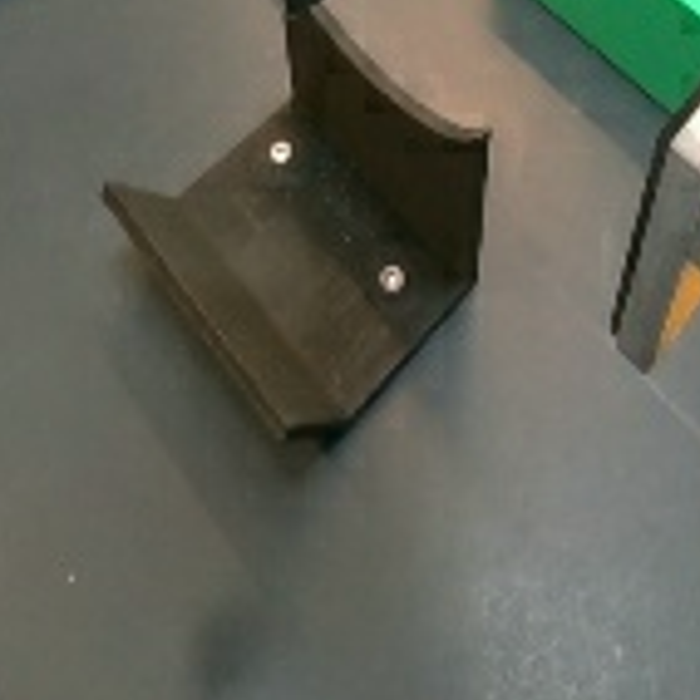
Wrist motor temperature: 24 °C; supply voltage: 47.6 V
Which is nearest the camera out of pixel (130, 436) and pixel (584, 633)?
pixel (584, 633)
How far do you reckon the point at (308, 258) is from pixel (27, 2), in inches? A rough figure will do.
8in
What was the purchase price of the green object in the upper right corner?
The price of the green object cannot be determined from the photo.
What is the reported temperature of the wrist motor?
The reported wrist motor temperature is 24 °C.
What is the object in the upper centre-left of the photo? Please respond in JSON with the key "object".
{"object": "dark bracket-like fixture with two screws and a curved back wall"}
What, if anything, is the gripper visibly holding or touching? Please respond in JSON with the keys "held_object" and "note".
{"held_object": null, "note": "No gripper can be clearly identified in view, and nothing is visibly being held."}
